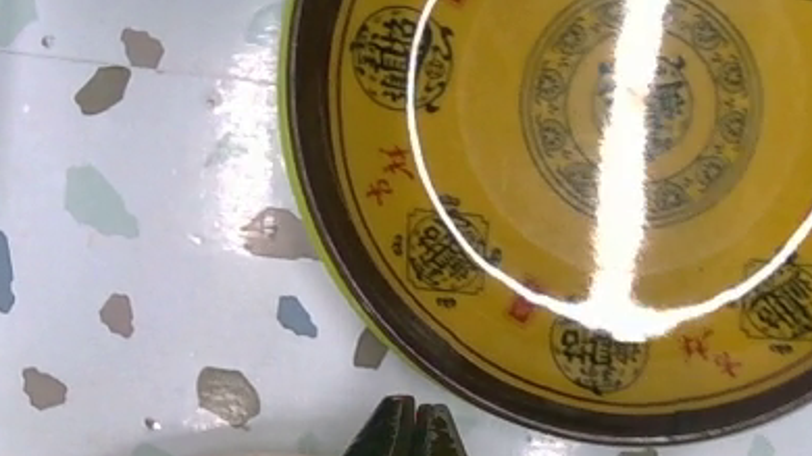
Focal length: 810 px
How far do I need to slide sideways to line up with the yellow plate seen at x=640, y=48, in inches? 1.9 in to the right
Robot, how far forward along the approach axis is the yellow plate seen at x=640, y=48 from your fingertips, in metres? 0.079 m
